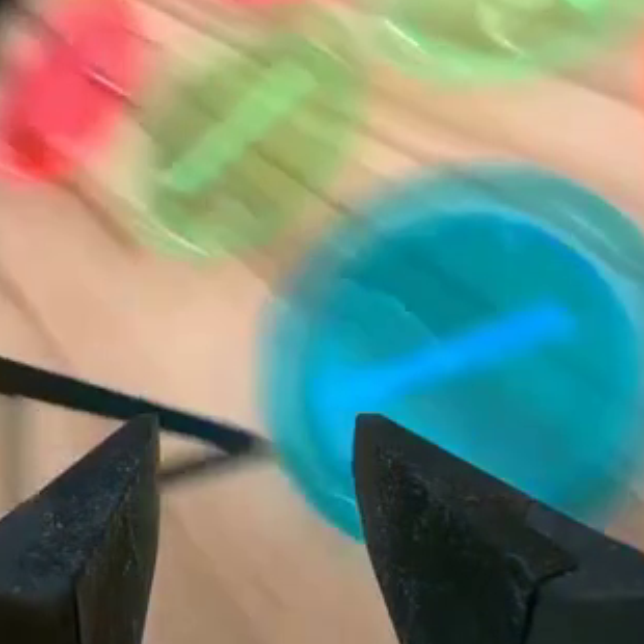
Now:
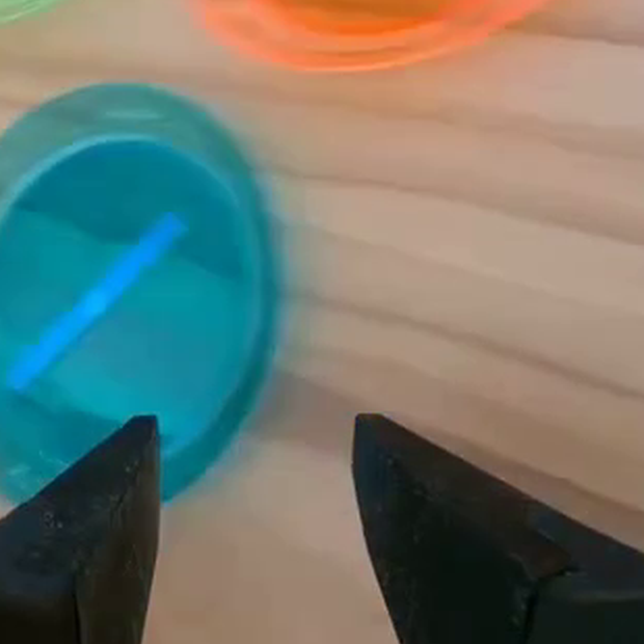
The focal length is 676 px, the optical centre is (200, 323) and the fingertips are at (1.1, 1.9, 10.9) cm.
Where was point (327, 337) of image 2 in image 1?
out of view
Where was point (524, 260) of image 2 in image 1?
out of view
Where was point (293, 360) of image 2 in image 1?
out of view
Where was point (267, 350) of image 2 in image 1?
[627, 470]
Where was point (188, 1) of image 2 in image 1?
out of view
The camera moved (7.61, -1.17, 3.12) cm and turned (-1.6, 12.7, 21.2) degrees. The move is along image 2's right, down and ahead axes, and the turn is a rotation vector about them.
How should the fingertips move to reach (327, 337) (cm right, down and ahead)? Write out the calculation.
In image 1: out of view, so can't triangulate
Estimated depth ≈ 21.3 cm
Right of the camera = (x - centre x) * depth / focal length = (327 - 200) * 21.3 / 676 = 4.0 cm
Down from the camera = (y - centre y) * depth / focal length = (337 - 323) * 21.3 / 676 = 0.4 cm
From the fingertips = (right, down, depth) - fingertips = (4.0, 0.4, 21.3) - (1.1, 1.9, 10.9) = (2.9, -1.5, 10.4) cm
Is that point where the fingertips would close? no
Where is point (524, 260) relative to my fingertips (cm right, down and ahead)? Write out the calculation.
In image 1: out of view, so can't triangulate
Estimated depth ≈ 18.8 cm
Right of the camera = (x - centre x) * depth / focal length = (524 - 200) * 18.8 / 676 = 9.0 cm
Down from the camera = (y - centre y) * depth / focal length = (260 - 323) * 18.8 / 676 = -1.8 cm
From the fingertips = (right, down, depth) - fingertips = (9.0, -1.8, 18.8) - (1.1, 1.9, 10.9) = (7.9, -3.7, 7.9) cm
Is that point where the fingertips would close? no
